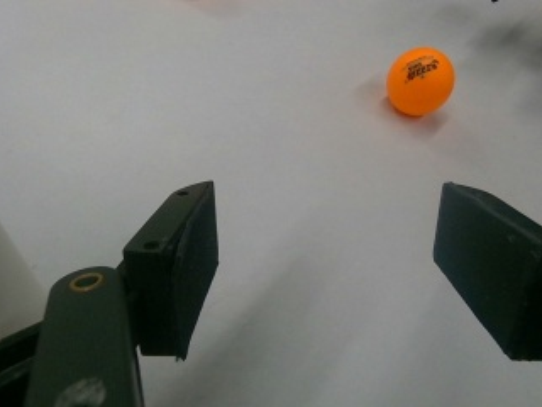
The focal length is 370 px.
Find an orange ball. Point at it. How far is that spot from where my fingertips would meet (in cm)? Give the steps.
Where the fingertips would meet: at (322, 224), depth ≈ 11.2 cm
Orange ball: at (420, 77), depth ≈ 20.9 cm
Forward = object depth − fingertip depth = 20.9 − 11.2 = 9.7 cm
Right of the fingertips ≈ 6.6 cm
Down from the fingertips ≈ -7.8 cm
Straight-line distance = √(forward² + right² + down²) = √(9.7² + 6.6² + (-7.8)²) = 14.1 cm
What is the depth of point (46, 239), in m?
0.147
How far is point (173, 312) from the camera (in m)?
0.071
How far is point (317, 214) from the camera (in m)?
0.176
